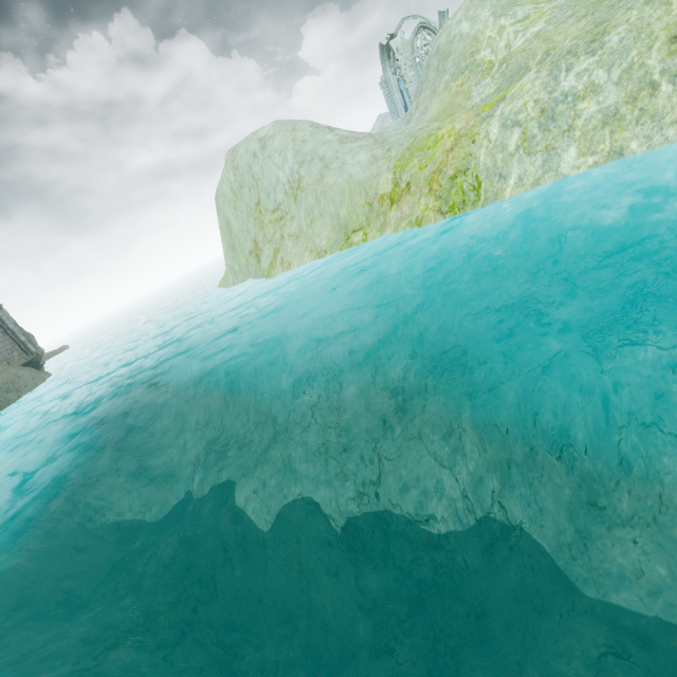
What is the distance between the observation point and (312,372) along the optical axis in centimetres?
1480

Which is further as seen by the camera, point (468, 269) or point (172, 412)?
point (172, 412)

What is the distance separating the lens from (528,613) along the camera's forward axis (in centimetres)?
778

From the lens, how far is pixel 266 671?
10.7 metres

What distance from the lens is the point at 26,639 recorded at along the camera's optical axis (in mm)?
11500

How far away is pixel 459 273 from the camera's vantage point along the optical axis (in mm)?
11711

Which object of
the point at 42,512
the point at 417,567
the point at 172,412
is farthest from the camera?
the point at 172,412

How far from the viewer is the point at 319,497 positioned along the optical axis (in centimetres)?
1189

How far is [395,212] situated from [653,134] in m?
8.49

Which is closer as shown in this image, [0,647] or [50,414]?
[0,647]

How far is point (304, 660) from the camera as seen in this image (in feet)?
35.6

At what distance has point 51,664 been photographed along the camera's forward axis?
951cm

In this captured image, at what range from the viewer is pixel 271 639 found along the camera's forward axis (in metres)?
11.4

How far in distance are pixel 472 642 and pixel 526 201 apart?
12.5 meters

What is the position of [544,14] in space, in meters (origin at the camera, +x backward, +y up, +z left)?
(-13.34, 12.78, -8.11)

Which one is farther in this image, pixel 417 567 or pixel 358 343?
pixel 358 343

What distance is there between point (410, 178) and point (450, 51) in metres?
8.30

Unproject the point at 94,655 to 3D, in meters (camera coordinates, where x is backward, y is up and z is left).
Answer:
(-10.05, -9.41, 7.24)

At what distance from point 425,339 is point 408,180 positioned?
24.3ft

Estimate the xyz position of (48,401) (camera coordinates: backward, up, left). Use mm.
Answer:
(-25766, -4791, 22102)

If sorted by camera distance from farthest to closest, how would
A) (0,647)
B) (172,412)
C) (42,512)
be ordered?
(172,412), (42,512), (0,647)

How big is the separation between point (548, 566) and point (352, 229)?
1458cm

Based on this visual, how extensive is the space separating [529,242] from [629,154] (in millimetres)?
3049
